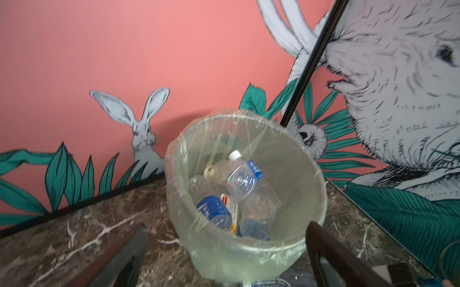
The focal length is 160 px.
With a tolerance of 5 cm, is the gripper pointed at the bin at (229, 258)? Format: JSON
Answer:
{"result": false}
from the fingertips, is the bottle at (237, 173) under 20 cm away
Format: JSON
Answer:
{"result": false}
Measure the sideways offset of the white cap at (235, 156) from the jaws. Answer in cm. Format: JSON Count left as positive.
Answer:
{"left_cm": -3.0}
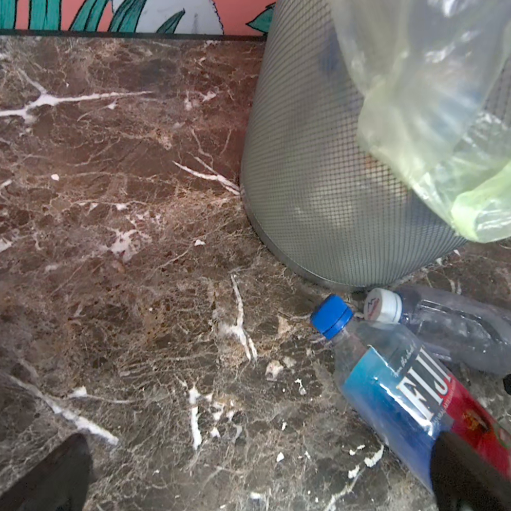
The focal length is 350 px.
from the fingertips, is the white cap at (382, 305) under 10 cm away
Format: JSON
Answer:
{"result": false}
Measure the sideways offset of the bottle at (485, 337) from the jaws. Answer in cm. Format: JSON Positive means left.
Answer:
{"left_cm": -19.4}
